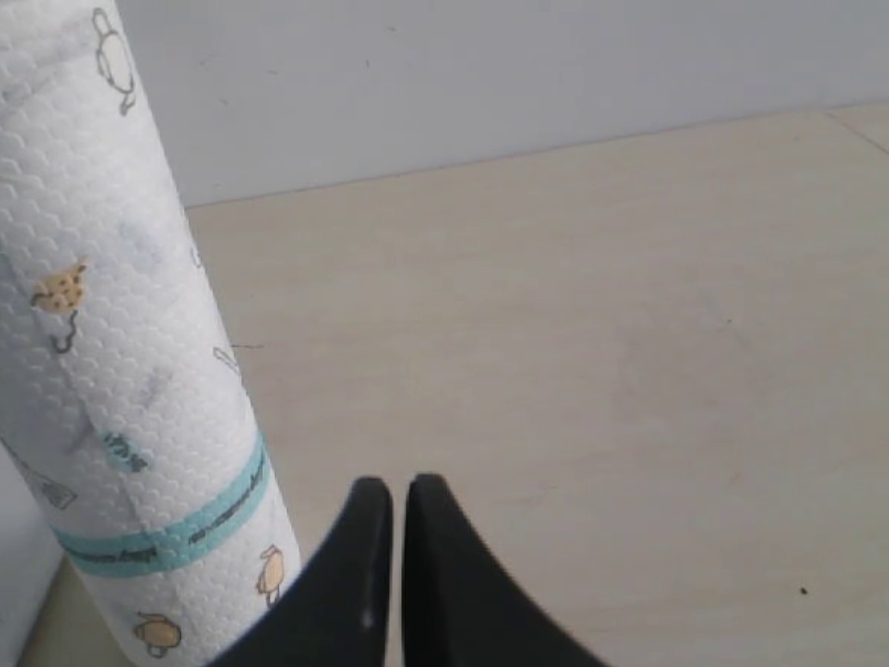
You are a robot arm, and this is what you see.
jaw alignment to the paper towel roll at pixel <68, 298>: left 9.2 centimetres, then up 0.7 centimetres
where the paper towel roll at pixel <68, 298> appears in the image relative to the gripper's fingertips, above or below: above
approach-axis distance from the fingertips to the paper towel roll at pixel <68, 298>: 9.9 centimetres
